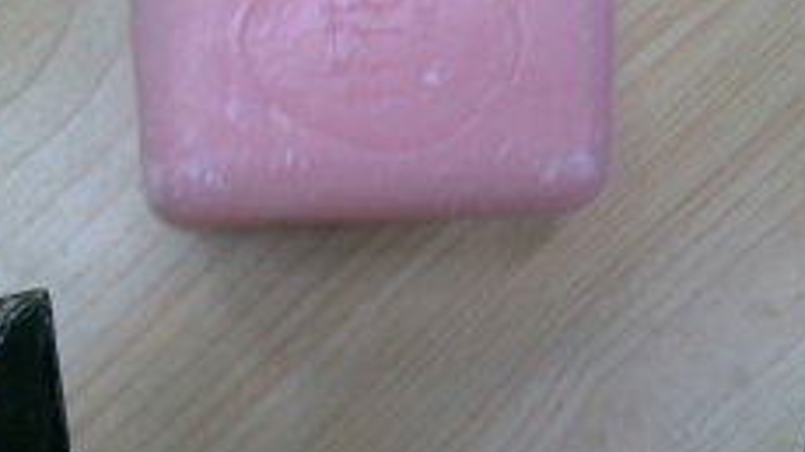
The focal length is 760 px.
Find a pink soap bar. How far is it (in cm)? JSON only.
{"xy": [376, 22], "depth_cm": 11.4}
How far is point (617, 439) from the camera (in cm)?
15.6
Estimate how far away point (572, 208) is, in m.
0.126
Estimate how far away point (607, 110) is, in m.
0.120
